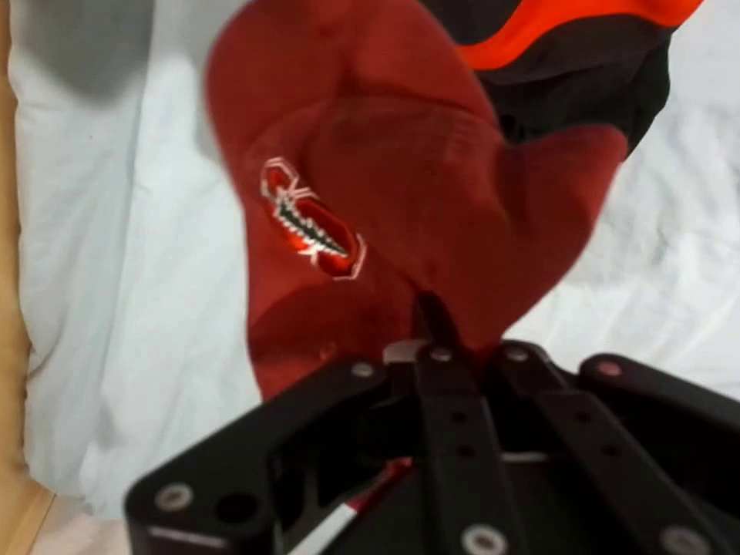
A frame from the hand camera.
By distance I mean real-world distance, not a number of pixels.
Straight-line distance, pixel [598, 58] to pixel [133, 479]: 29.8 inches.
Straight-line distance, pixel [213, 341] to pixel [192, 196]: 7.3 inches.
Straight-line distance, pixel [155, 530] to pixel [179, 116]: 17.7 inches.
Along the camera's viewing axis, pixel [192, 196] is 20.4 inches out.
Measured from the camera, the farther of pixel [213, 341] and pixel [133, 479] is pixel [133, 479].
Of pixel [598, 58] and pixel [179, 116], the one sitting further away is pixel [179, 116].
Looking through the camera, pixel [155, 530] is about 3.0 inches away.
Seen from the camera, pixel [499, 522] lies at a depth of 2.9 inches.
